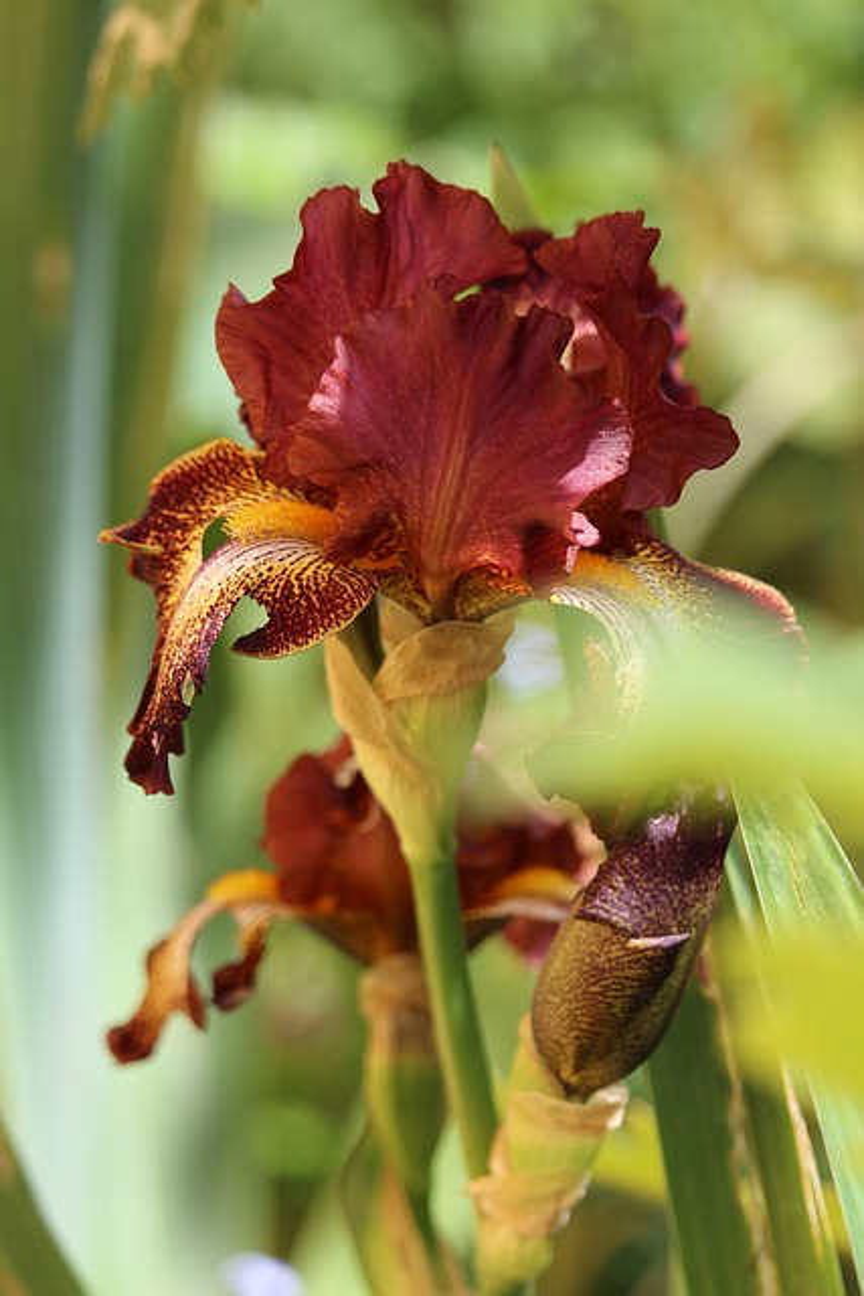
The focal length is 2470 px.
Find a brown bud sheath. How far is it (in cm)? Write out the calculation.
Pixel: (630, 944)
Endpoints: (561, 1082), (711, 786)
Size in the image = sqrt((711 - 561)**2 + (1082 - 786)**2) = 332 px
Real size ~ 5.0 cm
Distance = focal length * real size / size in the image = 2470 * 5.0 / 332 = 37.2 cm
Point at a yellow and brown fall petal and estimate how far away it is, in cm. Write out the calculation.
Pixel: (227, 580)
Endpoints: (142, 786), (260, 454)
Size in the image = sqrt((260 - 142)**2 + (786 - 454)**2) = 352 px
Real size ~ 5.4 cm
Distance = focal length * real size / size in the image = 2470 * 5.4 / 352 = 37.9 cm
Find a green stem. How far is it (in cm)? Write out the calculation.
Pixel: (454, 1007)
Endpoints: (429, 861), (482, 1173)
Size in the image = sqrt((482 - 429)**2 + (1173 - 861)**2) = 316 px
Real size ~ 5.4 cm
Distance = focal length * real size / size in the image = 2470 * 5.4 / 316 = 42.2 cm
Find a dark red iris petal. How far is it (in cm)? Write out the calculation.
Pixel: (456, 438)
Endpoints: (298, 422), (626, 466)
Size in the image = sqrt((626 - 298)**2 + (466 - 422)**2) = 331 px
Real size ~ 5.0 cm
Distance = focal length * real size / size in the image = 2470 * 5.0 / 331 = 37.3 cm
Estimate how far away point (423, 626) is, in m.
0.395
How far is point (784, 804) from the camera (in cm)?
33.5
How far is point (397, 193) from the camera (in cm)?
39.1
